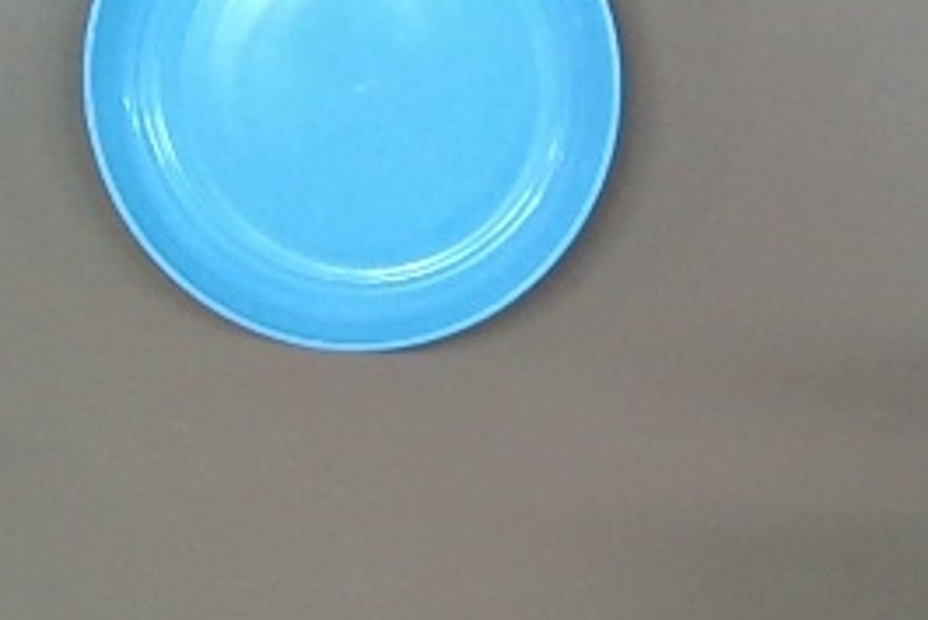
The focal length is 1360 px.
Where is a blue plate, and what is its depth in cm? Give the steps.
Position in the image: (351, 50)
Opposite edges: (85, 80), (618, 80)
Size in the image = 618 - 85 = 533 px
True size ≈ 19.9 cm
Distance from the camera = focal length · true size / size in the image = 1360 · 19.9 / 533 = 50.8 cm
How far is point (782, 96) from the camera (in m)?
0.527
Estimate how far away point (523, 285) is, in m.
0.518
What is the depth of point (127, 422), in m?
0.549
